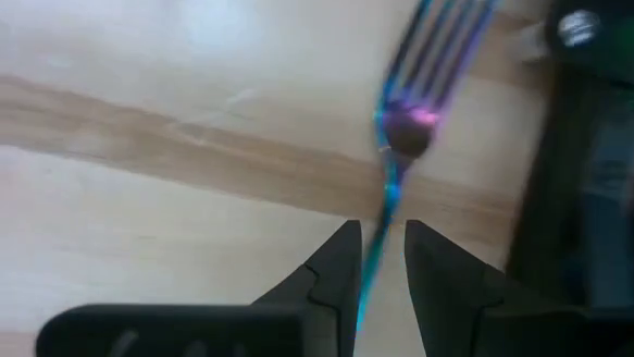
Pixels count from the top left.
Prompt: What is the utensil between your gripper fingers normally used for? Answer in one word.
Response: Eating

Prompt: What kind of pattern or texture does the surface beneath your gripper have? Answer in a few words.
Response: Light and darker wood-grain bands

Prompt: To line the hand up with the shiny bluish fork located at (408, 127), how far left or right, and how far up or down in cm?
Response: 1.1 to the right / 2.6 up

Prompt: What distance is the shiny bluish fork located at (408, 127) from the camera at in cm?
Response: 12.7

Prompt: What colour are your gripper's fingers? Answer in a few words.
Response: Black

